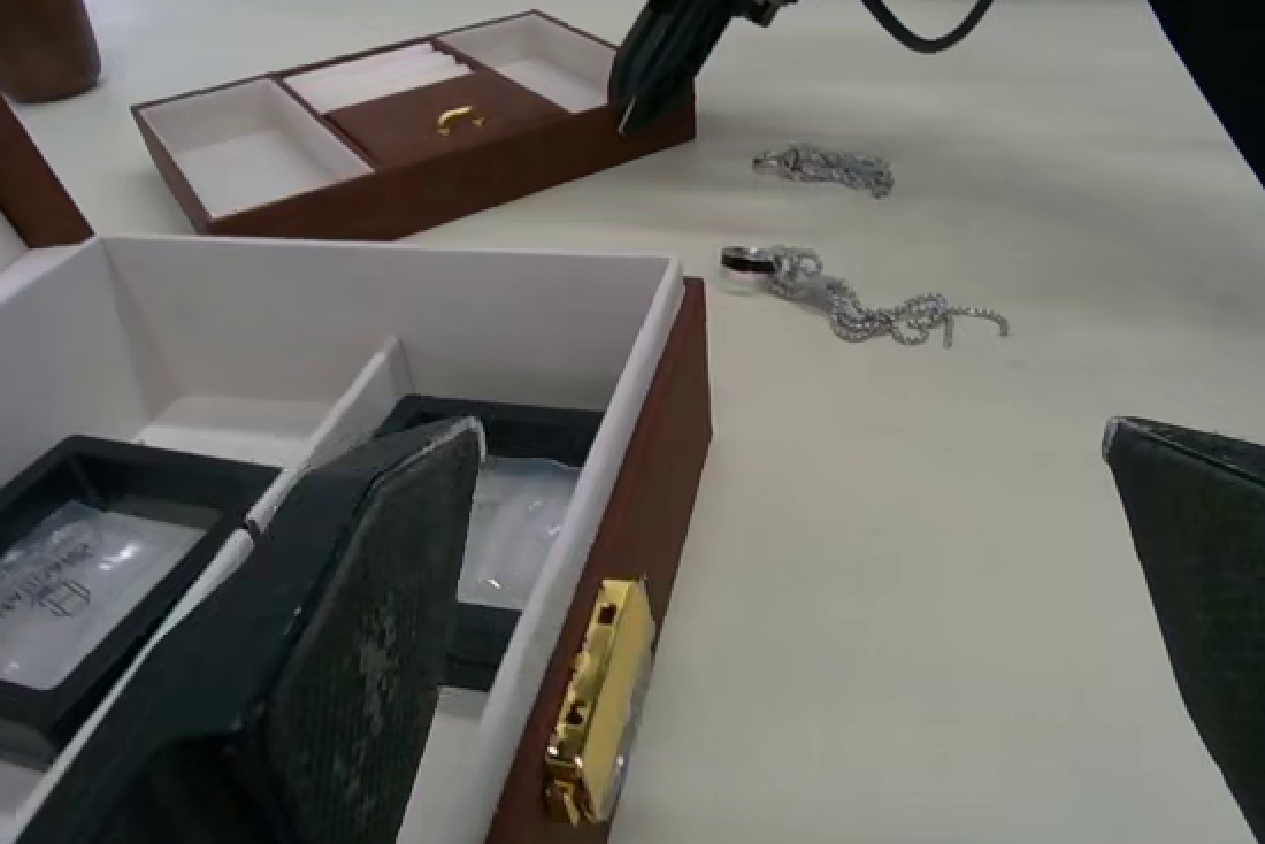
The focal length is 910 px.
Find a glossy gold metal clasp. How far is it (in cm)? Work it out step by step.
Pixel: (589, 743)
Edges: (569, 823), (634, 583)
Size in the image = sqrt((634 - 569)^2 + (823 - 583)^2) = 249 px
True size ≈ 3.6 cm
Distance from the camera = focal length * true size / size in the image = 910 * 3.6 / 249 = 13.2 cm
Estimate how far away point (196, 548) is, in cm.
19.0
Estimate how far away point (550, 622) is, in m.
0.137
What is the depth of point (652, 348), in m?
0.190
